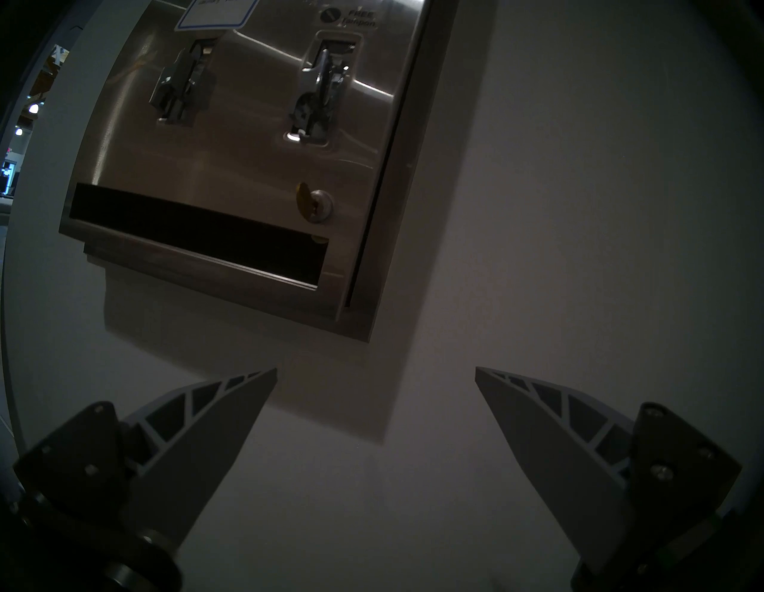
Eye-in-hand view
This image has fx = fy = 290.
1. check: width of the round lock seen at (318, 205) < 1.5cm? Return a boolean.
false
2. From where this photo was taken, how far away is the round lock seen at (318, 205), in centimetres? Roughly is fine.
about 20cm
